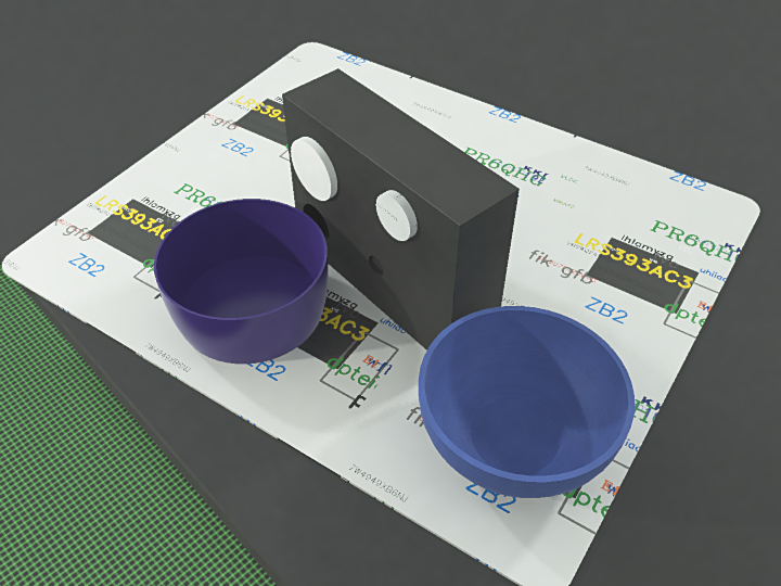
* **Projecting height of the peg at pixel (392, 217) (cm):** 0.7
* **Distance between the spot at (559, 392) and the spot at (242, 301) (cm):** 26.5
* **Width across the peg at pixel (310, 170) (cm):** 5.1
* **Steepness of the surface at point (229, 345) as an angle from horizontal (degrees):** 84
